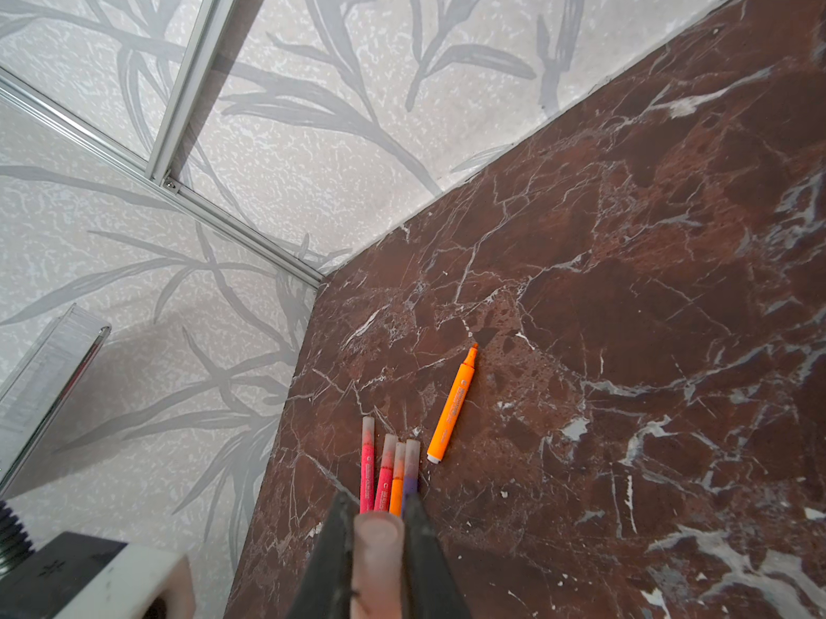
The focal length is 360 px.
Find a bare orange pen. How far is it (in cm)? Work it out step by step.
Location: (454, 404)
Opposite edges: (432, 461), (476, 344)
Size in the image = √((476 - 432)² + (461 - 344)²) = 125 px
Physical size ≈ 12.2 cm
Depth = focal length × physical size / size in the image = 360 × 12.2 / 125 = 35.1 cm
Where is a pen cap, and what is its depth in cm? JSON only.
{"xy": [376, 567], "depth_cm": 8.3}
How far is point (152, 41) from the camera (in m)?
0.513
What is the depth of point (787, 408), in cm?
19.9
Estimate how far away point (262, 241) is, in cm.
81.3
